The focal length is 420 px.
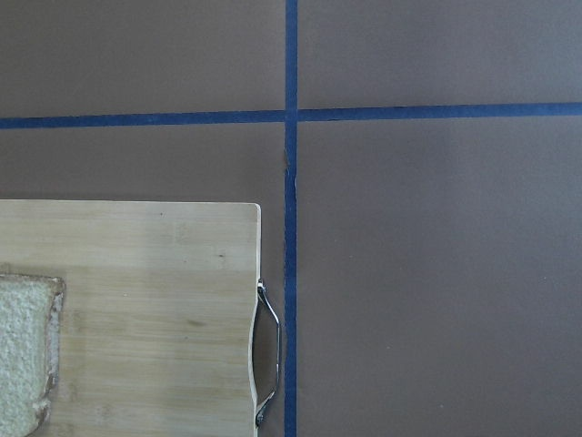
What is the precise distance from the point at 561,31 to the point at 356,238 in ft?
0.778

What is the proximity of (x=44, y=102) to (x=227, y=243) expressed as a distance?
214mm

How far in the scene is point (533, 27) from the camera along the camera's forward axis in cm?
34.2

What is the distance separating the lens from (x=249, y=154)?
360mm

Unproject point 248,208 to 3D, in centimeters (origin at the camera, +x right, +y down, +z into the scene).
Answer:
(-3.6, -0.8, 34.9)

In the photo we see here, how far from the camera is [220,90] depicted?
36.4 cm

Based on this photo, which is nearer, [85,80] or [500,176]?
[500,176]

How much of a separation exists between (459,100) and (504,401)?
0.245 metres

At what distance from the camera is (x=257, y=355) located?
35.3 cm

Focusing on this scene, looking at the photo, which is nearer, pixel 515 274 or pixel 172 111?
pixel 515 274

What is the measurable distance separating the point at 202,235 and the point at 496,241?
240 mm

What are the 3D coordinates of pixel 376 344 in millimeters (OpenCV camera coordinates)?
(70, 105, 346)

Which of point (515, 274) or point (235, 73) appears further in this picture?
point (235, 73)

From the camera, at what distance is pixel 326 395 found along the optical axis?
34.8 centimetres

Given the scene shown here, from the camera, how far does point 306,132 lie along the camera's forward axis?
0.356 meters

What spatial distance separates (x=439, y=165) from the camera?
34.6cm

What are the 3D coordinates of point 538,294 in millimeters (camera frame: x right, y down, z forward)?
(198, 62, 336)

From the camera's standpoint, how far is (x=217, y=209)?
0.351 metres

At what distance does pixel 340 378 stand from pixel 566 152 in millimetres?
259

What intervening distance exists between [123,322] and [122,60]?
0.750 ft

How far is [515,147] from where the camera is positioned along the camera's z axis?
0.341 m
